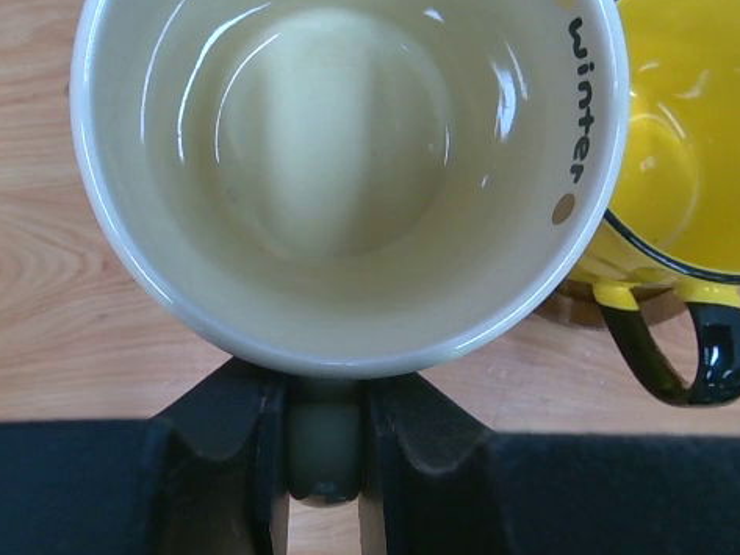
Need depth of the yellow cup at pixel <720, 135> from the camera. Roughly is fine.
approx. 220 millimetres

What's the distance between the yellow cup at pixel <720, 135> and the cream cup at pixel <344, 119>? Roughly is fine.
approx. 159 millimetres

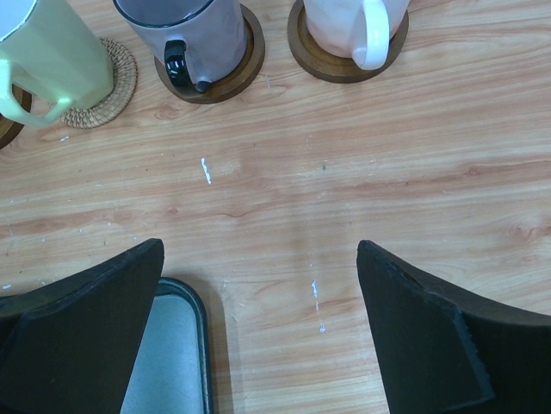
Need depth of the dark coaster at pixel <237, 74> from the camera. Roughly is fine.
approx. 312 millimetres

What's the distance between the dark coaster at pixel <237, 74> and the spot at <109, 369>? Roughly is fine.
approx. 271 millimetres

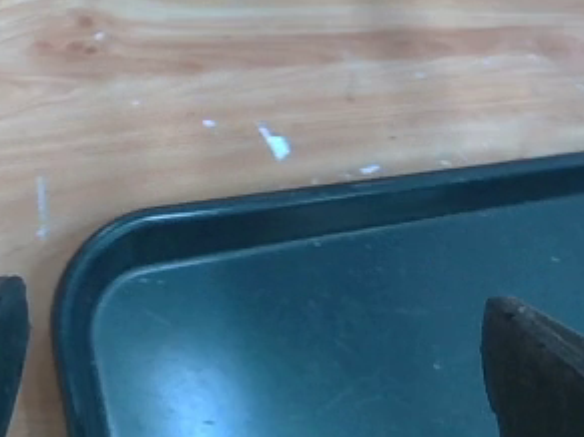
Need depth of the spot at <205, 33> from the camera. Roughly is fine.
approx. 305 millimetres

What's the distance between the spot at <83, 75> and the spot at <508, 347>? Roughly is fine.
approx. 197 millimetres

